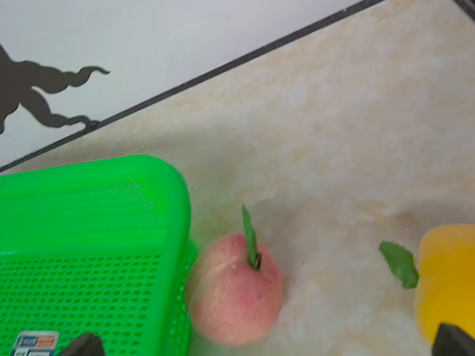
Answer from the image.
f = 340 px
Operator: To move the basket @ x=56, y=178 toward the frame edge it is already nearest, should the wrist yaw left or right?
Robot: right
Operator: To make the centring error on the basket @ x=56, y=178 worse, should the camera be rotated left or right?
Robot: right
